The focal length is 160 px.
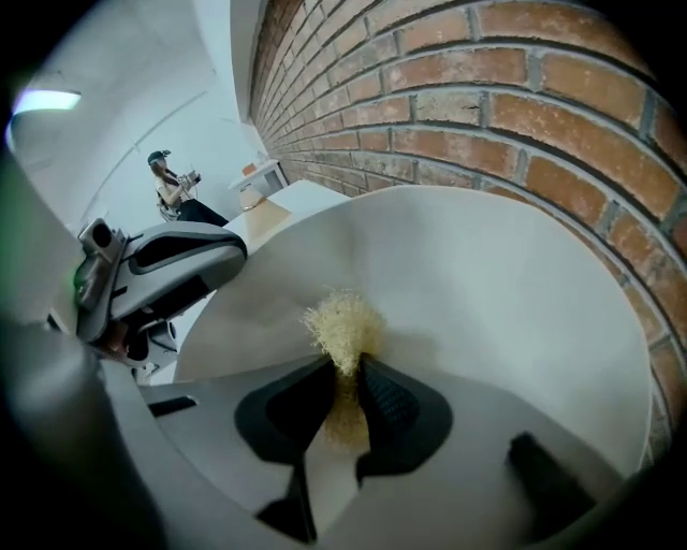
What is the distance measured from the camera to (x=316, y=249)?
0.148 m

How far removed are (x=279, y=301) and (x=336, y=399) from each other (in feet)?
0.309

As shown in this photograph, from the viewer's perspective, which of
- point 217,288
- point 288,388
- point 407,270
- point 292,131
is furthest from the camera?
point 292,131

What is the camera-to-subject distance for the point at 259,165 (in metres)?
1.645

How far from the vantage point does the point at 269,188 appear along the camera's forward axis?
2.078 metres

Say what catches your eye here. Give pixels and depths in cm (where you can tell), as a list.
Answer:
- cream-coloured pan (503, 312)
- straw-coloured scrubber (344, 323): 10.0 cm
- white table (311, 199): 40.7 cm
- distant person (172, 193)
- red brick wall (516, 107)

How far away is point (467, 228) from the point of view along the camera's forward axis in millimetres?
117

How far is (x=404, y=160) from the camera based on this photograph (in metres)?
0.280

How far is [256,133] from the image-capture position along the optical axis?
1668 millimetres

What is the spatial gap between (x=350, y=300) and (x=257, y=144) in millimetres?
2829

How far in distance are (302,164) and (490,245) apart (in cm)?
107.9

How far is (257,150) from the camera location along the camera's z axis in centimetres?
184.4

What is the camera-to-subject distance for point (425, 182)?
26.9 cm

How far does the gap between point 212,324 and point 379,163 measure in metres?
0.439

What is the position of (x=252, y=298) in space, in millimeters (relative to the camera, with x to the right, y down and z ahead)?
(-80, 20, 130)

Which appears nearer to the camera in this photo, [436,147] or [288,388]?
[288,388]

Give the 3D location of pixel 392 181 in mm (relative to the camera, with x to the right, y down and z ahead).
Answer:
(114, -226, 349)
